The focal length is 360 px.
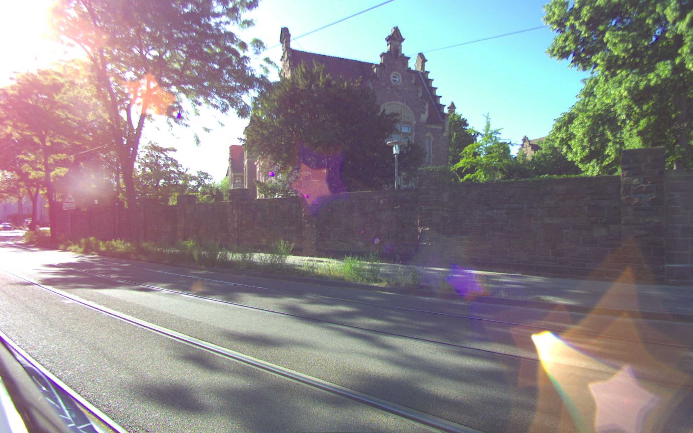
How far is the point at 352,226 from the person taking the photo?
1229 cm

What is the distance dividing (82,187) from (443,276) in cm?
4330

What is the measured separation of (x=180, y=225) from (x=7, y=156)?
1018 inches

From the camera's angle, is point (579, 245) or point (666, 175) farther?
point (579, 245)

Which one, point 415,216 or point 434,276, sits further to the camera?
point 415,216

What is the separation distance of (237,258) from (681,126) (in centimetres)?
1738

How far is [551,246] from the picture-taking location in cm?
856

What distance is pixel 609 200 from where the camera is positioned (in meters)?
7.92

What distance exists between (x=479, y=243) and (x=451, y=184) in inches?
75.5

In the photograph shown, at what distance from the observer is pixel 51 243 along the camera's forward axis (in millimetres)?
23325

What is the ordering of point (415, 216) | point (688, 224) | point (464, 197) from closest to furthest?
1. point (688, 224)
2. point (464, 197)
3. point (415, 216)

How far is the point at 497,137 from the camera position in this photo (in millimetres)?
45815

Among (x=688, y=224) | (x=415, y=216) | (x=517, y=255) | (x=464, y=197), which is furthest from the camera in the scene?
(x=415, y=216)

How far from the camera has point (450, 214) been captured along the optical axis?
33.3ft

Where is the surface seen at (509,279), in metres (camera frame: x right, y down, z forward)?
(3.91, 1.44, 8.37)

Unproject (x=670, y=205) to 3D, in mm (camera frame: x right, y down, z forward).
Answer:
(6641, -192, 7253)

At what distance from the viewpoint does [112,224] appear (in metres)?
25.2

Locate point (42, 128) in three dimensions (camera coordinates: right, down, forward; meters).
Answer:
(-17.24, -4.85, 20.82)

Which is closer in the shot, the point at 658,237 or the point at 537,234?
the point at 658,237

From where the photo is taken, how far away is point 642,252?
24.4 ft

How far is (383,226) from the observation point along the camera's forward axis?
11.5 meters

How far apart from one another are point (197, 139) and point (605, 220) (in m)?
18.8

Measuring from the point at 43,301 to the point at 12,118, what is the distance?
1962cm
